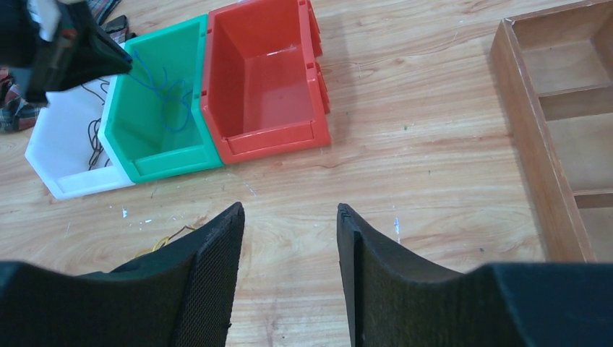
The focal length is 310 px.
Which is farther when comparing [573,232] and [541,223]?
[541,223]

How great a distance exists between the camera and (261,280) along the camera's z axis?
1.012ft

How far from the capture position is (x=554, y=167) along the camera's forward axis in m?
0.23

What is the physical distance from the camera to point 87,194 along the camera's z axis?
15.42 inches

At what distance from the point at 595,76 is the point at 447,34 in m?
0.14

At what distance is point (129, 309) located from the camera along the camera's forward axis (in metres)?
0.05

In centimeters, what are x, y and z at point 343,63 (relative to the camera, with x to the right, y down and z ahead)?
(4.8, -13.2, 38.0)

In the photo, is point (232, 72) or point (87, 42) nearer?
point (87, 42)

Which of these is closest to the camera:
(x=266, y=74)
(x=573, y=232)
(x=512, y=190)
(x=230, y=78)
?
(x=573, y=232)

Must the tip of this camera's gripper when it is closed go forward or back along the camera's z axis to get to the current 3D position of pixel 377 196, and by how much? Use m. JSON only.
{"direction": "forward", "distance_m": 0.156}

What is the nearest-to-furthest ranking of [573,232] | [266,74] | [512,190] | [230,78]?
[573,232] < [512,190] < [230,78] < [266,74]

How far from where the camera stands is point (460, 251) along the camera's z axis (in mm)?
266

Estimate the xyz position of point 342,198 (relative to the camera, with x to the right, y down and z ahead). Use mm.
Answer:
(39, 27, 316)

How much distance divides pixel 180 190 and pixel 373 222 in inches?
9.25

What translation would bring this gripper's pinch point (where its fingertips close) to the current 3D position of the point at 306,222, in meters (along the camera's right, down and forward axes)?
(0.008, 0.032, 0.168)

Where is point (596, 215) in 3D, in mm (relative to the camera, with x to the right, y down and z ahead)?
(232, 35, 244)

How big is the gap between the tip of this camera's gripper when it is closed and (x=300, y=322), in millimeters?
178

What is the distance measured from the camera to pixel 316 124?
0.997ft

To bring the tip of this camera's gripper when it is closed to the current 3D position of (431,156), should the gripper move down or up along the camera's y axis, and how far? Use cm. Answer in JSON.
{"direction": "up", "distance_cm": 3.5}

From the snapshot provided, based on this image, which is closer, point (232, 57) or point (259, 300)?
point (259, 300)

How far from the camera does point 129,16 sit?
0.57m

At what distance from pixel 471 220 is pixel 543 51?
0.19 meters

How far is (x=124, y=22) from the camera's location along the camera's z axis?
54.9cm

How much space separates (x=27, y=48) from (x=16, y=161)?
403 millimetres

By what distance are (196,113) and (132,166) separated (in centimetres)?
11.2

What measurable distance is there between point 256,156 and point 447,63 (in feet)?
0.76

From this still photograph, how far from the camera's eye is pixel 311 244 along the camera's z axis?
1.008 feet
